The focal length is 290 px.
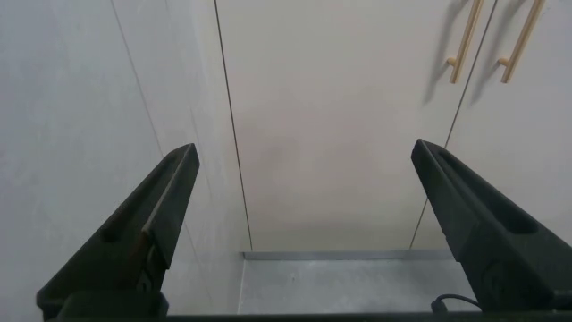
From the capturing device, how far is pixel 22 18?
0.471 ft

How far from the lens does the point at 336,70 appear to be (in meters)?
0.455

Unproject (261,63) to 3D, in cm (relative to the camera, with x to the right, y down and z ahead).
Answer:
(-3.5, -15.3, 44.5)

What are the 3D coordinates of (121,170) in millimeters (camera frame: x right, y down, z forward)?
(-126, 4, 226)

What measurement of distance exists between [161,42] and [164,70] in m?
0.026

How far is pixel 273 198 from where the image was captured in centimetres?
62.9

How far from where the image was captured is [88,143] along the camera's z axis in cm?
19.0

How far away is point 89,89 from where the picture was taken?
19.0cm

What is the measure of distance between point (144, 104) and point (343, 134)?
35.9 centimetres

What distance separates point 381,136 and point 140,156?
41.8 cm

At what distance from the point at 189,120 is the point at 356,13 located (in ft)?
0.888

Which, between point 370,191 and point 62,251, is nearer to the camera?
point 62,251

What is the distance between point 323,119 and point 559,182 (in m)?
0.558

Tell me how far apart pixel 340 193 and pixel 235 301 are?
337mm

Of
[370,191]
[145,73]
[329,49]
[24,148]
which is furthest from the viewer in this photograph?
[370,191]

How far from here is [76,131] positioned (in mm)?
178

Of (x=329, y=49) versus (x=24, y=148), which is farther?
(x=329, y=49)

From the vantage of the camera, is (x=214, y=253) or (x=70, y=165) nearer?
(x=70, y=165)

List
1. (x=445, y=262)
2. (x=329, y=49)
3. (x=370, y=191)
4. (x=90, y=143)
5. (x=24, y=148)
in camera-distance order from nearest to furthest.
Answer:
(x=24, y=148)
(x=90, y=143)
(x=329, y=49)
(x=370, y=191)
(x=445, y=262)

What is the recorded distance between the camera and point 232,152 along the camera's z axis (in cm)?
55.5

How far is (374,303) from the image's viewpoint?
2.364ft

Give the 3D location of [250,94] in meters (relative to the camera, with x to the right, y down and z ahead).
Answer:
(-0.055, -0.115, 0.479)

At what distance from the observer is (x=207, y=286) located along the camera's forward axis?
45.1 cm
